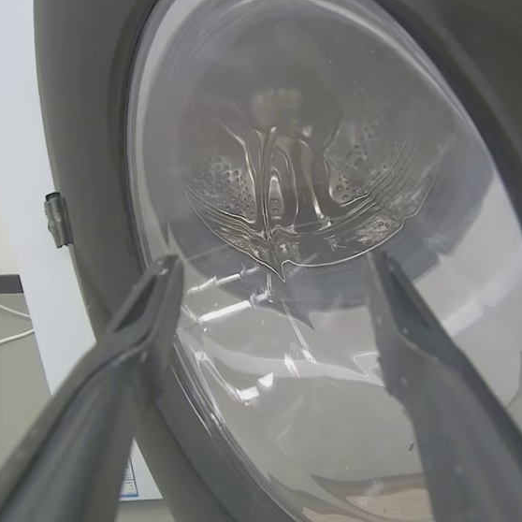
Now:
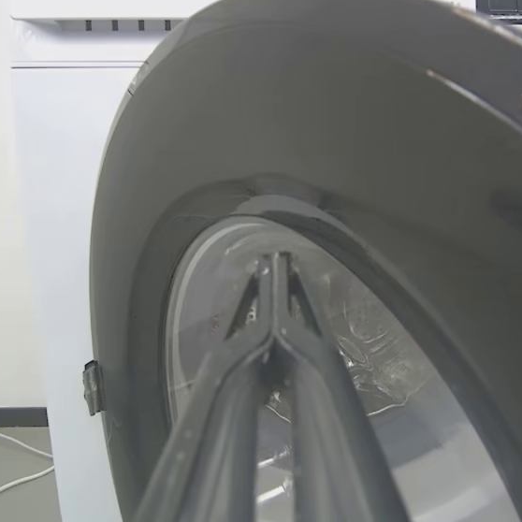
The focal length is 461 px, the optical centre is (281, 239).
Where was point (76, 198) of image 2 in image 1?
[16, 8]
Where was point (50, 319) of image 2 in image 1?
[4, 150]
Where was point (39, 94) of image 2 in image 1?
out of view
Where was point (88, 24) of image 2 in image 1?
out of view
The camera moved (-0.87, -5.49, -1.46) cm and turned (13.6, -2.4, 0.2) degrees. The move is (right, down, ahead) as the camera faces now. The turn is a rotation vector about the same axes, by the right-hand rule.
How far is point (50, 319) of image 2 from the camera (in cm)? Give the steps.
In image 1: (4, 150)
Lens distortion: small
Corrected for the turn = (4, 150) rotated by (-13.6, 2.4, -0.2) degrees = (34, 262)
Parallax in y = 262 − 319 = -57 px
Pixels from centre = 262 − 239 = 23 px
Depth = (focal length × move down − pixels from centre × move ahead) / parallax = (461 × (-5.49) − 23 × (-1.46)) / (-57) = (-2530.89 − (-33.58)) / (-57) = -2497.31 / (-57) = 43.8 cm
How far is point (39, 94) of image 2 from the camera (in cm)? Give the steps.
In image 1: out of view, so can't triangulate
Depth ≈ 39.1 cm
